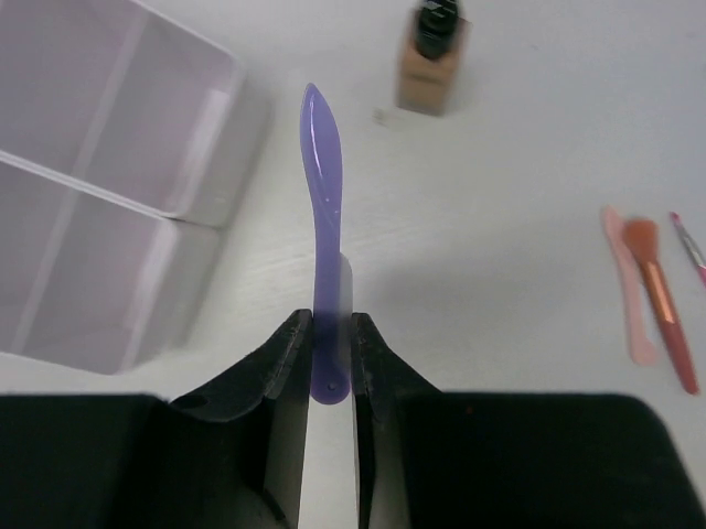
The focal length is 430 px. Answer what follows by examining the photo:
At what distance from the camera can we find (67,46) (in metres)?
0.243

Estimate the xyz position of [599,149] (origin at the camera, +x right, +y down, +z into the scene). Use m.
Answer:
(0.166, -0.081, 0.282)

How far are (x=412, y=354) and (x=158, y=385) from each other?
18.5cm

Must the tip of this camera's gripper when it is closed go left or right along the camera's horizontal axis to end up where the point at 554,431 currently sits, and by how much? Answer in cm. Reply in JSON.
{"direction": "right", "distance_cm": 2.1}

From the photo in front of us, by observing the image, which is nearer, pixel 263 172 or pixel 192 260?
pixel 192 260

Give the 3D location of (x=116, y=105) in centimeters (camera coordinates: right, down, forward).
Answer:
(-14.3, -10.2, 26.3)

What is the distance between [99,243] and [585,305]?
1.043 feet

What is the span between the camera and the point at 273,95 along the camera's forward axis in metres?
0.303

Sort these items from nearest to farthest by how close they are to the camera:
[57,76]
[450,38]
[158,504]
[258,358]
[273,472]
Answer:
[158,504], [273,472], [258,358], [450,38], [57,76]

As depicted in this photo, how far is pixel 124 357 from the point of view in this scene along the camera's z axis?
25.0 cm

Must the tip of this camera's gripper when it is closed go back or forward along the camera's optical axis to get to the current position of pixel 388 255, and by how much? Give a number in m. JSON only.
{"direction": "forward", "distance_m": 0.147}

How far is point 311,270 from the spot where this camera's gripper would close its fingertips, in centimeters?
15.4

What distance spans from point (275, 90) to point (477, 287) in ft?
0.643

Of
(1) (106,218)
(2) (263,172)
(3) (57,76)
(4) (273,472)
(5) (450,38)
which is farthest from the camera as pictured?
(2) (263,172)

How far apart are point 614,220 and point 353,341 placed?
24.4 centimetres

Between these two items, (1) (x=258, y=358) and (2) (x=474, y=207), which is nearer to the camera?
(1) (x=258, y=358)

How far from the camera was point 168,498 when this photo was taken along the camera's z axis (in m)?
0.039

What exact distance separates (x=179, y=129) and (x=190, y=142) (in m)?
0.012

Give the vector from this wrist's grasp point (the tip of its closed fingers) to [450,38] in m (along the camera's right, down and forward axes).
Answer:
(0.057, -0.135, 0.066)

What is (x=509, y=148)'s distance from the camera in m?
0.288

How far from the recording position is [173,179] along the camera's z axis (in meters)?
0.302

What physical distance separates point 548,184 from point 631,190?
53 mm

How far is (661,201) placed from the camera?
0.279 meters

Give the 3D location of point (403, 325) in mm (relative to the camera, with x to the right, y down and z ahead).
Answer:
(37, 37, 296)

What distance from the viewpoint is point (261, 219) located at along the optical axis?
0.999 feet

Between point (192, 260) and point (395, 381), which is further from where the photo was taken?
point (192, 260)

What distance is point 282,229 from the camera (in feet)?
0.995
